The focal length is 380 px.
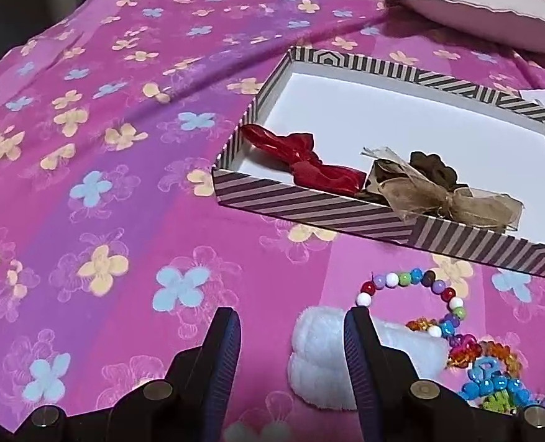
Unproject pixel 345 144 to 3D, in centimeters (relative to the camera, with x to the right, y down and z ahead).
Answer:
(6.7, -7.1, 34.5)

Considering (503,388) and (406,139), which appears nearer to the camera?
(503,388)

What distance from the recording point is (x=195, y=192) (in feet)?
1.004

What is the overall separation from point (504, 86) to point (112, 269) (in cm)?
54.6

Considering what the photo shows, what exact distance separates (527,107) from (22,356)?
541mm

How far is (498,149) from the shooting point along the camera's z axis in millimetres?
350

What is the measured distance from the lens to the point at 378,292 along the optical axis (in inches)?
9.68

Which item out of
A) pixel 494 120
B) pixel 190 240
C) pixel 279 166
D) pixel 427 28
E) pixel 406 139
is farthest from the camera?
pixel 427 28

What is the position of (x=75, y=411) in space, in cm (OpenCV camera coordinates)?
(-12.1, 11.4, 18.8)

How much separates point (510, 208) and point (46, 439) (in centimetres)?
28.5

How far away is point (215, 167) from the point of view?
0.881ft

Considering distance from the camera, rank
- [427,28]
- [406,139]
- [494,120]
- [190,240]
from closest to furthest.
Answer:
[190,240]
[406,139]
[494,120]
[427,28]

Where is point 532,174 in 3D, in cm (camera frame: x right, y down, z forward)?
(26.7, -4.8, 32.5)

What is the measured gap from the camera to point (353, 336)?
10.7cm

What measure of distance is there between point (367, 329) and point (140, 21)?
64.5 cm

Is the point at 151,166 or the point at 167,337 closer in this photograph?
the point at 167,337

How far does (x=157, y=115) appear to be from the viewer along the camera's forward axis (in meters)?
0.376

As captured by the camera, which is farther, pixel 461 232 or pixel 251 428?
pixel 461 232

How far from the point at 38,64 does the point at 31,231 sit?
0.378 metres

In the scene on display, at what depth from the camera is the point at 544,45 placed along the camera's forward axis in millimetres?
487

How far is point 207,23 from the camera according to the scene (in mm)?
558

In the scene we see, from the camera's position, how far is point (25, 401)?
0.187 m

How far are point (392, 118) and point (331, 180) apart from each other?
163mm
